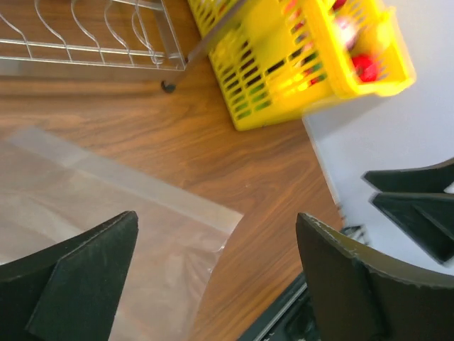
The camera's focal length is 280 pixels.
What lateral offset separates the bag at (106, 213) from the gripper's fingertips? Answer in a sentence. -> The lateral shift required before the jaws line up with the bag at (106, 213) is 0.149 metres to the left.
